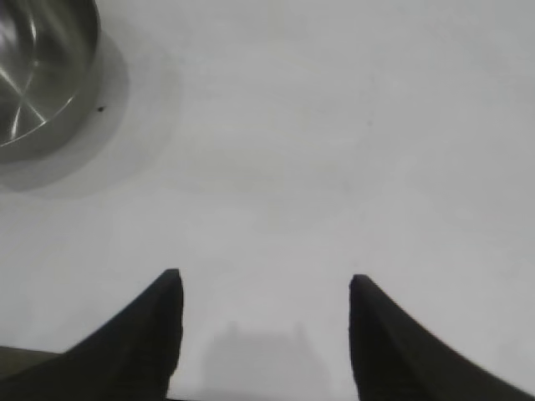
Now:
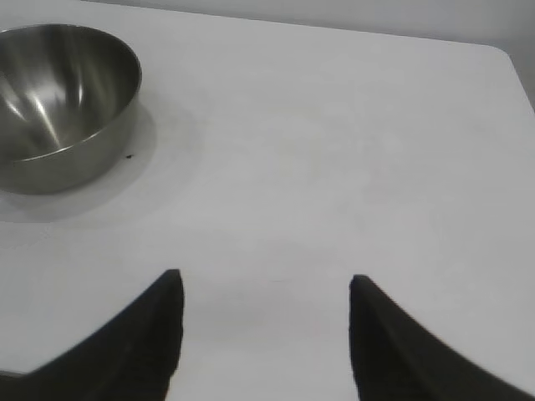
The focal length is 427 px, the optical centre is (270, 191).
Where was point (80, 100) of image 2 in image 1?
[35, 37]
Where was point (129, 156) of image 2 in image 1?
[100, 109]
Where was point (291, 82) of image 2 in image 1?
out of view
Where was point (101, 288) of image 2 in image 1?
[86, 267]
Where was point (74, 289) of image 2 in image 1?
[60, 269]
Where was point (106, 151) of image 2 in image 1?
[72, 120]
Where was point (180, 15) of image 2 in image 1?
out of view
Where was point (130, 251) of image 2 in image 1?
[111, 225]
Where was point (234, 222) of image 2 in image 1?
[216, 191]
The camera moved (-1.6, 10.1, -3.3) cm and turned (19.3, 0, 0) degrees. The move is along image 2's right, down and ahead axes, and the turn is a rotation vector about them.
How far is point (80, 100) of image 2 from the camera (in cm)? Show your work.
In image 1: (35, 37)
Lens distortion: small
With the camera's turn undone = (35, 37) rotated by (-19.3, 0, 0) degrees = (49, 187)
Parallax in y = 187 - 100 = 87 px
Pixels from centre = 187 - 191 = -4 px
Depth = (focal length × move down - pixels from centre × move ahead) / parallax = (427 × 10.1 - (-4) × (-3.3)) / 87 = (4312.7 - 13.2) / 87 = 4299.5 / 87 = 49.4 cm
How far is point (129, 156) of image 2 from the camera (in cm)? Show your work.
In image 1: (100, 109)
Lens distortion: small
With the camera's turn undone = (100, 109) rotated by (-19.3, 0, 0) degrees = (101, 254)
Parallax in y = 254 - 156 = 98 px
Pixels from centre = 254 - 191 = 63 px
Depth = (focal length × move down - pixels from centre × move ahead) / parallax = (427 × 10.1 - 63 × (-3.3)) / 98 = (4312.7 - (-207.9)) / 98 = 4520.6 / 98 = 46.1 cm
